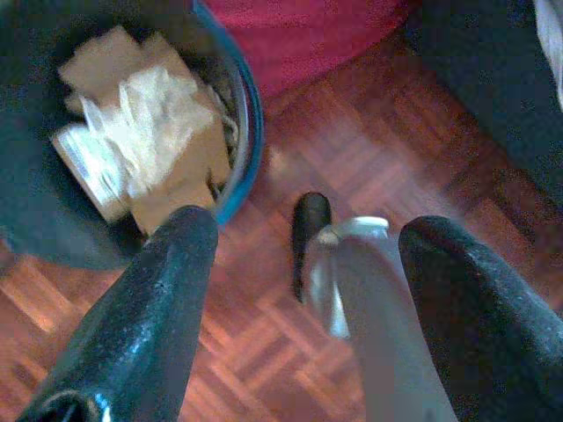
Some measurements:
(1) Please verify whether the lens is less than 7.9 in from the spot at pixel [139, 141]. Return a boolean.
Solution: False
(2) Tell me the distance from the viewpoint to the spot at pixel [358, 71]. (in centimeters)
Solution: 61.7 cm.
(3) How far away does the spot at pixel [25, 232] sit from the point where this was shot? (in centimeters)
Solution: 34.4 cm.
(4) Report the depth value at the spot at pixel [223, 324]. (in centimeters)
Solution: 62.5 cm.
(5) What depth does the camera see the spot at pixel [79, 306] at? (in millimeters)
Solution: 618 mm.
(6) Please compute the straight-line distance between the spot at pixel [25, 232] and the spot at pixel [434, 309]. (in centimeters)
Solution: 38.7 cm.
